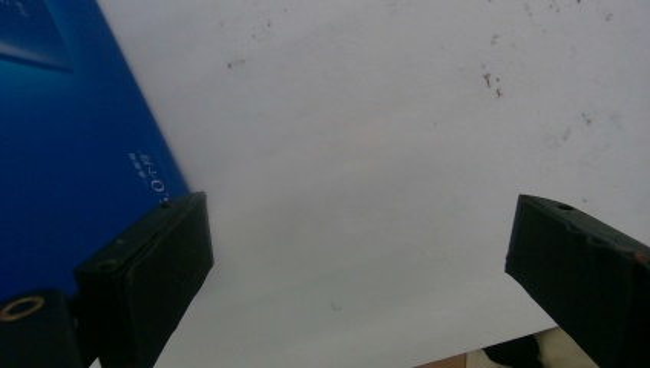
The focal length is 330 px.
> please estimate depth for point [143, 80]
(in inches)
7.7 in
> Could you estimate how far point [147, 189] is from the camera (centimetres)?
16.9 cm
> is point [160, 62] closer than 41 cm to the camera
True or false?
true
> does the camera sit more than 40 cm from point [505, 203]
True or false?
false
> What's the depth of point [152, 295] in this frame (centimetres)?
6.6 cm
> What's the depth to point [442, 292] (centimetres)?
21.4 cm
